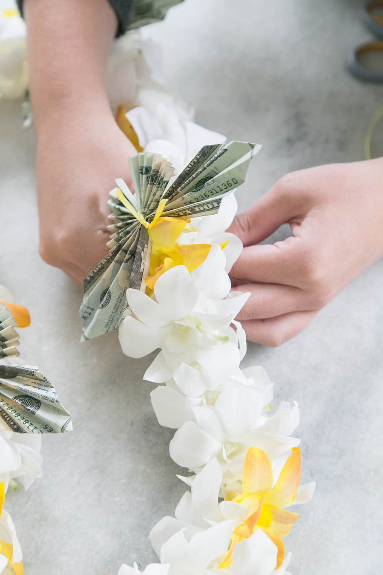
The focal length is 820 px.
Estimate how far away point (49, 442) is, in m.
0.460
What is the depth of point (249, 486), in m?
0.375
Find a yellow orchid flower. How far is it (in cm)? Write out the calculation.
Position in the image: (266, 500)
Opposite edges: (228, 565), (294, 447)
Span in pixels = √((294 − 228)² + (565 − 447)²) = 135 px
Real span ≈ 6.2 cm
Depth = focal length × real span ÷ span in pixels = 820 × 6.2 ÷ 135 = 37.7 cm
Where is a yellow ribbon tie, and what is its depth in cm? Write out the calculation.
Position in the image: (139, 213)
Opposite edges: (117, 195), (159, 217)
Span in pixels = √((159 − 117)² + (217 − 195)²) = 47 px
Real span ≈ 2.4 cm
Depth = focal length × real span ÷ span in pixels = 820 × 2.4 ÷ 47 = 41.9 cm
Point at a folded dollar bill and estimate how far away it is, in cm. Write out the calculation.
Position in the image: (149, 208)
Opposite edges: (81, 339), (234, 141)
Span in pixels = √((234 − 81)² + (339 − 141)²) = 250 px
Real span ≈ 12.5 cm
Depth = focal length × real span ÷ span in pixels = 820 × 12.5 ÷ 250 = 41.0 cm
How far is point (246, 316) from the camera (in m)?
0.476
